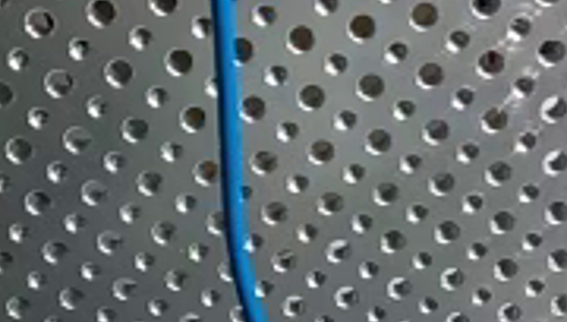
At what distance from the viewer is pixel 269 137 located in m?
0.326

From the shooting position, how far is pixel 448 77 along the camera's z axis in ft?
1.044

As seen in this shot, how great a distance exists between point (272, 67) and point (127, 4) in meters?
0.051

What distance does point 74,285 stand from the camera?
1.139 feet

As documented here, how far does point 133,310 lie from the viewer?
35.2 cm

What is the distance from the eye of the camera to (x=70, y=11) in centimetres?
30.6

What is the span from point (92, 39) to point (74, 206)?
61 mm

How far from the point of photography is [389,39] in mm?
312

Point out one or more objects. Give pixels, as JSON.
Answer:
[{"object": "cable", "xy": [228, 134]}]

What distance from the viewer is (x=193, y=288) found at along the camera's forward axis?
13.75 inches

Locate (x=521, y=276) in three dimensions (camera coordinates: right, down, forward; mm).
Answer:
(89, 43, 352)

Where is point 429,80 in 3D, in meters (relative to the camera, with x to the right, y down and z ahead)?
(0.049, -0.027, 0.323)

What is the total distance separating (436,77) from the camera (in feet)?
1.057

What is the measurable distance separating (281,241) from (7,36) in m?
0.116

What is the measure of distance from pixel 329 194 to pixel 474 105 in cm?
5.9
